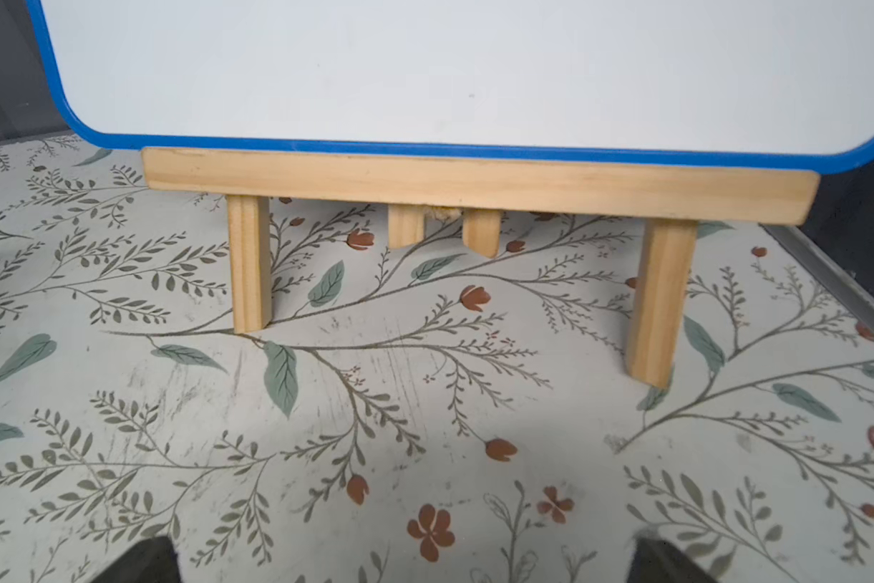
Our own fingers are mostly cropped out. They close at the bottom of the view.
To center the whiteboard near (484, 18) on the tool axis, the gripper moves 2 centimeters right and 9 centimeters up.
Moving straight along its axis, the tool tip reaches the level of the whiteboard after 9 centimeters.
